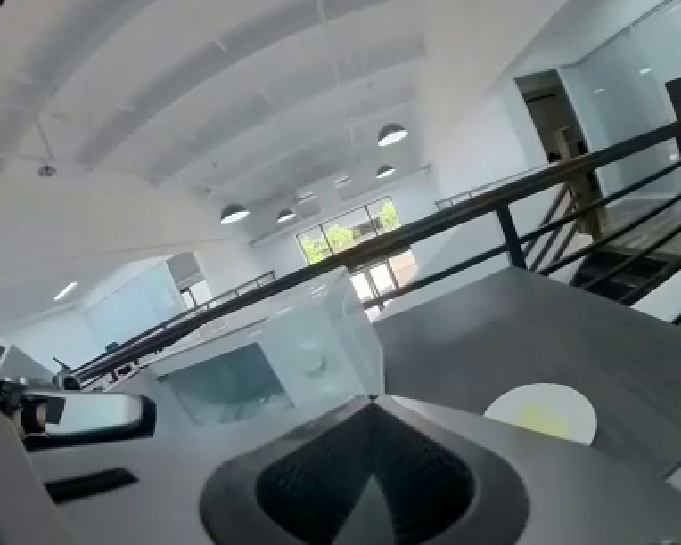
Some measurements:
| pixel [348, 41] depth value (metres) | 3.31 |
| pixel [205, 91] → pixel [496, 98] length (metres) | 4.24 |
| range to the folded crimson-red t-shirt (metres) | not in frame |
